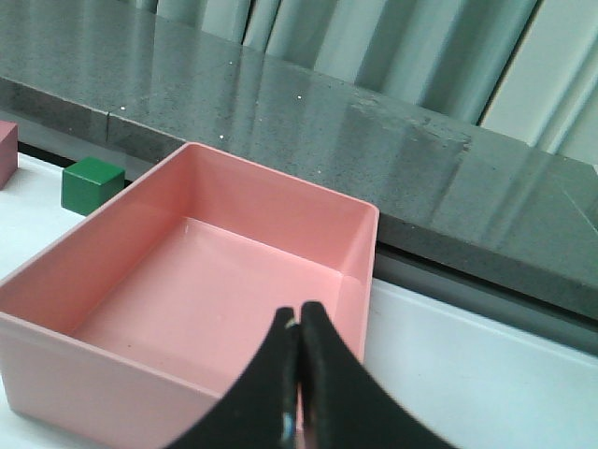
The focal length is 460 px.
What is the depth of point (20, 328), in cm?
27.1
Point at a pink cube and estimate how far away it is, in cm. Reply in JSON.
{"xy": [7, 128], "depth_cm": 53.3}
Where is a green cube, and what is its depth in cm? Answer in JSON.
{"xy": [92, 180], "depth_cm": 51.2}
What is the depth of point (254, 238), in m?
0.571
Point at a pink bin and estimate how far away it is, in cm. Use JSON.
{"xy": [134, 322], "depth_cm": 41.2}
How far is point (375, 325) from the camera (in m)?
0.509
